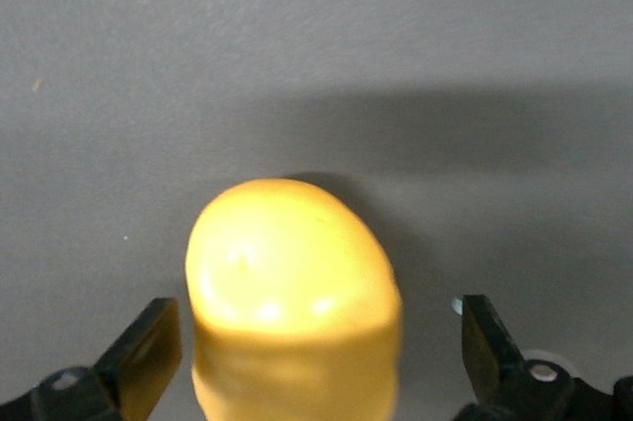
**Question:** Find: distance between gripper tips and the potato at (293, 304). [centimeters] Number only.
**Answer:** 4.2

